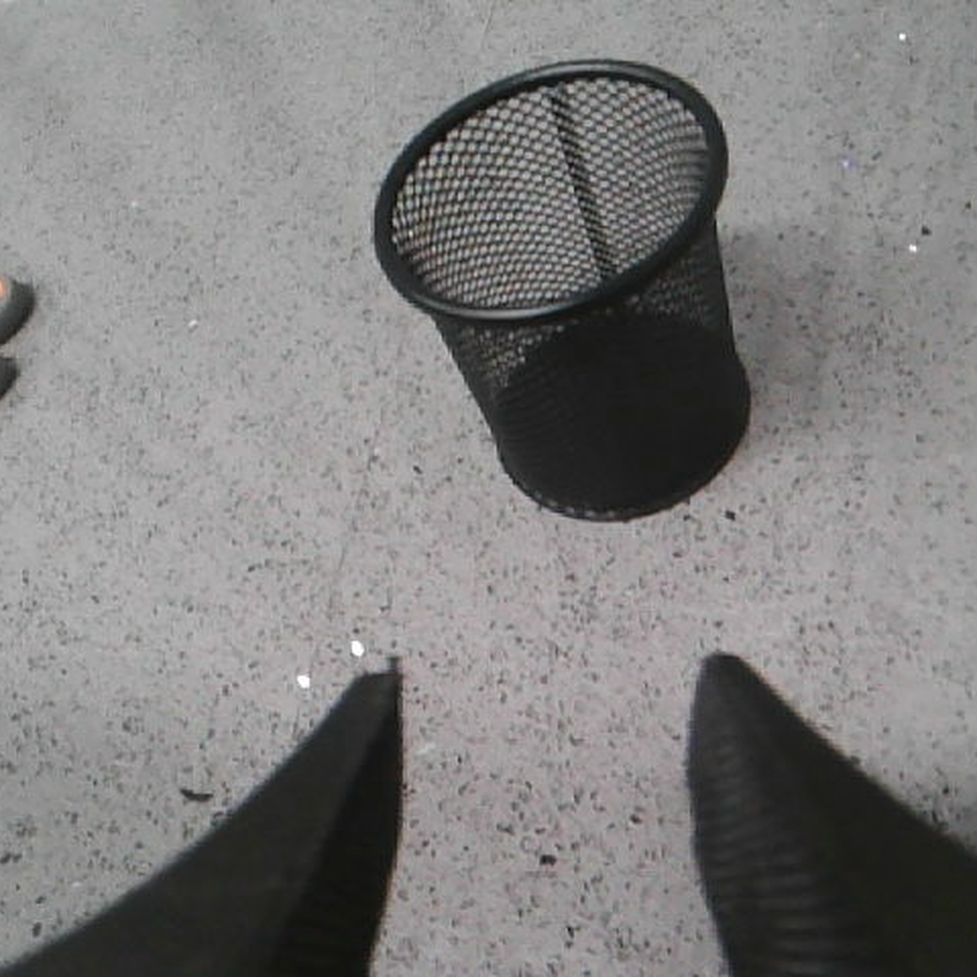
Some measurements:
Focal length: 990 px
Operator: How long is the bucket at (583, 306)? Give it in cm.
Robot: It's about 12.6 centimetres long.
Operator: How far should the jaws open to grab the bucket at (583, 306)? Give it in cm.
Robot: It measures about 8.0 centimetres.
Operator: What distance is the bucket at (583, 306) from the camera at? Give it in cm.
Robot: Roughly 21.8 centimetres from the viewpoint.
